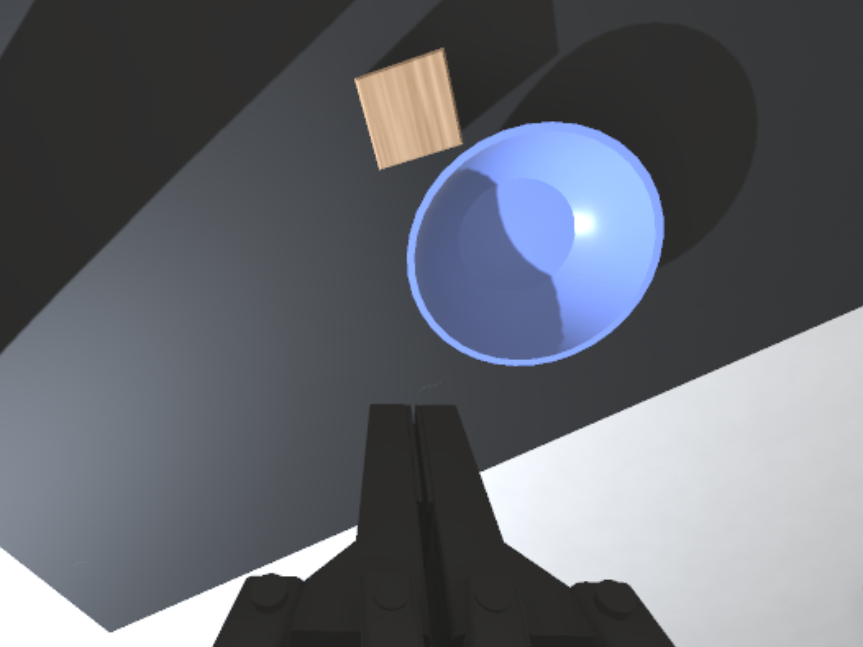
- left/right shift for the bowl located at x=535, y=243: Right: 6.7 cm
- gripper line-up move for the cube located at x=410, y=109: Right: 0.6 cm, up: 5.7 cm
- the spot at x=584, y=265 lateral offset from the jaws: Right: 8.8 cm
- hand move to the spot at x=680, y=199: Right: 12.7 cm, up: 1.9 cm, forward: 14.3 cm
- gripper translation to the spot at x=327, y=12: Left: 2.6 cm, up: 8.8 cm, forward: 15.3 cm
